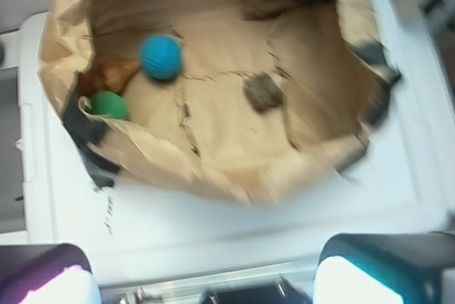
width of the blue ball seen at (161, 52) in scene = 3.7 centimetres
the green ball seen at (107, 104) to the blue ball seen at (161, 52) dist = 7.0 centimetres
